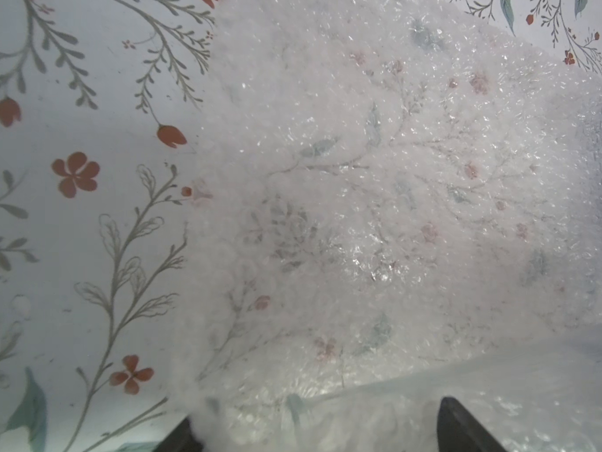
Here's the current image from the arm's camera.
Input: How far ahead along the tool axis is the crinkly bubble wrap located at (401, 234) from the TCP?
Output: 3.4 inches
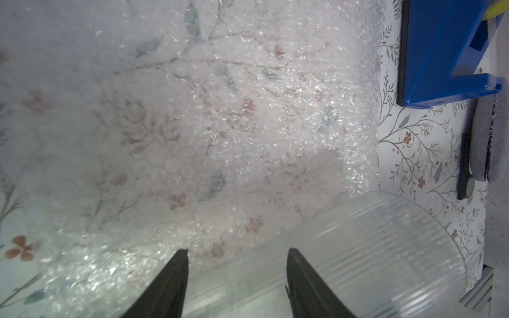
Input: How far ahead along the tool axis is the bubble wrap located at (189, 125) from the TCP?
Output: 2.3 inches
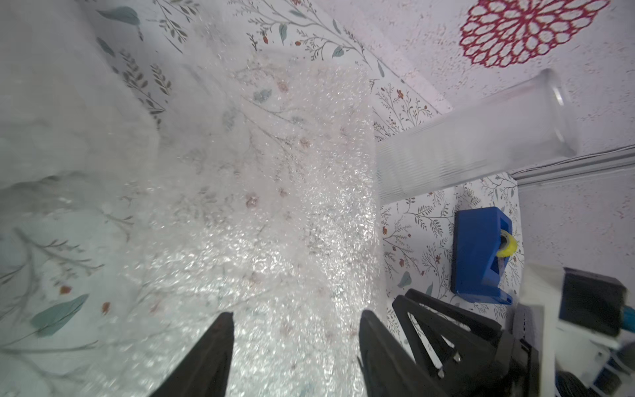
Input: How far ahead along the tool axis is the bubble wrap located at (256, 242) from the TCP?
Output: 5.1 inches
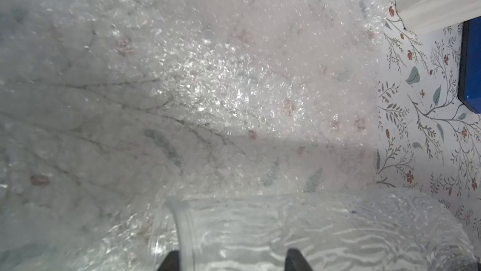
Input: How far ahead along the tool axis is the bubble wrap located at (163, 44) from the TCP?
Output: 3.6 inches
